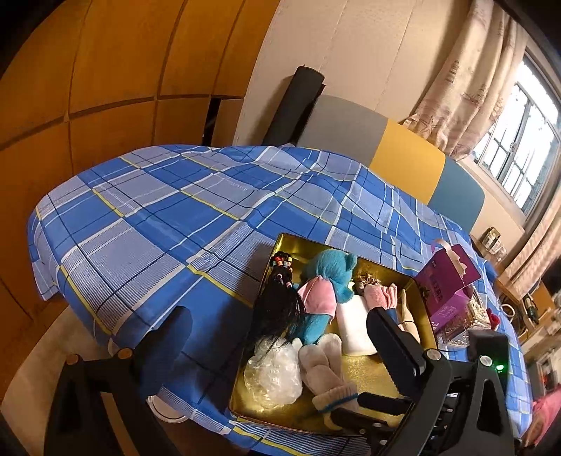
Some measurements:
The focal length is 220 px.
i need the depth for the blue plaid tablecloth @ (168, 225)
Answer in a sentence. In camera coordinates, the blue plaid tablecloth @ (168, 225) has a depth of 35.2 centimeters.
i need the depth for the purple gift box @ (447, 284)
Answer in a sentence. In camera coordinates, the purple gift box @ (447, 284) has a depth of 26.7 centimeters.
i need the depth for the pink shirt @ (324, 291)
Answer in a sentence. In camera coordinates, the pink shirt @ (324, 291) has a depth of 27.9 centimeters.
